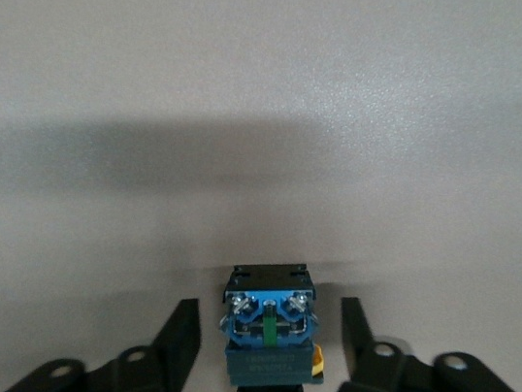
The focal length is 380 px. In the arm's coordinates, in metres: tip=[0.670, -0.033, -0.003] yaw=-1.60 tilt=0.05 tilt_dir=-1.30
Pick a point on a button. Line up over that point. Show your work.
Button: at (270, 333)
Going straight down, the gripper lands at: (269, 314)
Error right in the image ≈ 0.001 m
Error up in the image ≈ 0.005 m, ignoring height (the point only appears below the landing spot because of the viewpoint)
Image right, in the arm's axes = (cos(yaw), sin(yaw)) = (cos(-1.60), sin(-1.60)) = (-0.029, -1.000)
Image up, in the arm's axes = (-sin(yaw), cos(yaw)) = (1.000, -0.029)
Move = error right × image right + error up × image up = 0.001 × (-0.029, -1.000) + 0.005 × (1.000, -0.029) = (0.005, -0.001) m
Goal = tip + move = (0.670, -0.033) + (0.005, -0.001) = (0.675, -0.034) m
Distance to move = √(0.005² + (-0.001)²) = 0.005 m
Lined up before the move (within 0.02 m)? 0.005 < 0.02, so yes
